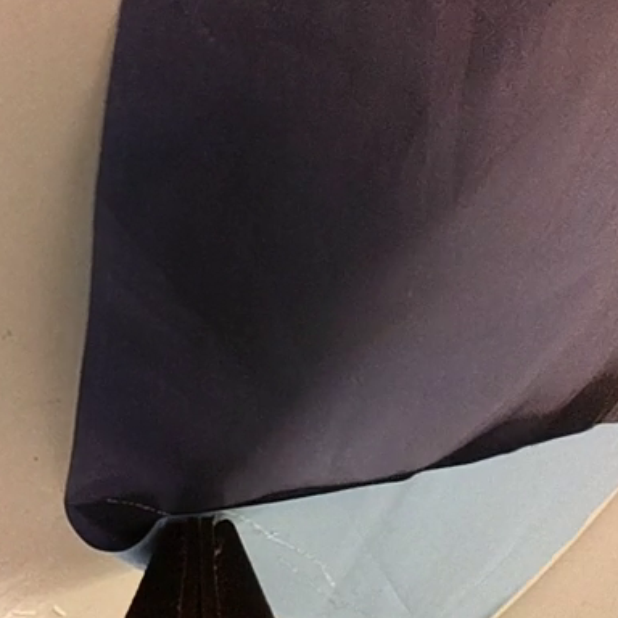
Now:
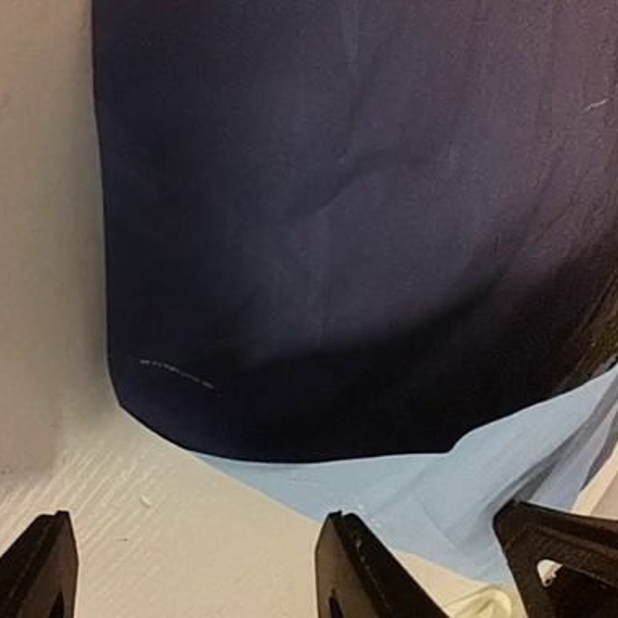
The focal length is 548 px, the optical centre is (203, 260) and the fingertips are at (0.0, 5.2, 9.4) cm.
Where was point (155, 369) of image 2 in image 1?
[124, 508]
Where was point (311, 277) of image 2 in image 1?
[335, 419]
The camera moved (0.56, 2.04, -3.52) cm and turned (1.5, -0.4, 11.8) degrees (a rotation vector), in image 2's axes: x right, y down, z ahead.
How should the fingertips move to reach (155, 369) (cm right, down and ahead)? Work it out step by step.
Same point in image 1: (124, 508)
Lens distortion: too large to triangulate
Depth ~ 11.2 cm
Right of the camera = (x - centre x) * depth / focal length = (155 - 203) * 11.2 / 548 = -1.0 cm
Down from the camera = (y - centre y) * depth / focal length = (369 - 260) * 11.2 / 548 = 2.2 cm
From the fingertips = (right, down, depth) - fingertips = (-1.0, 2.2, 11.2) - (0.0, 5.2, 9.4) = (-1.0, -3.0, 1.8) cm
Would the fingertips close on that exact spot? no
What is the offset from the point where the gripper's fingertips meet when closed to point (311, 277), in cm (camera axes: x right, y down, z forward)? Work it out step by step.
Same point in image 1: (335, 419)
Lens distortion: small
Without the rotation = (335, 419) rotated by (-1.5, 0.4, -11.8) degrees = (372, 404)
Shift in y = 404 - 277 = 127 px
Pixels from centre = 404 - 260 = 144 px
Depth = (focal length * move down - pixels from centre * move ahead) / shift = (548 * 2.04 - 144 * (-3.52)) / 127 = (1117.92 - (-506.88)) / 127 = 1624.8 / 127 = 12.8 cm
Right of the camera = (x - centre x) * depth / focal length = (311 - 203) * 12.8 / 548 = 2.5 cm
Down from the camera = (y - centre y) * depth / focal length = (277 - 260) * 12.8 / 548 = 0.4 cm
From the fingertips = (right, down, depth) - fingertips = (2.5, 0.4, 12.8) - (0.0, 5.2, 9.4) = (2.5, -4.8, 3.4) cm
Would the fingertips close on that exact spot? no
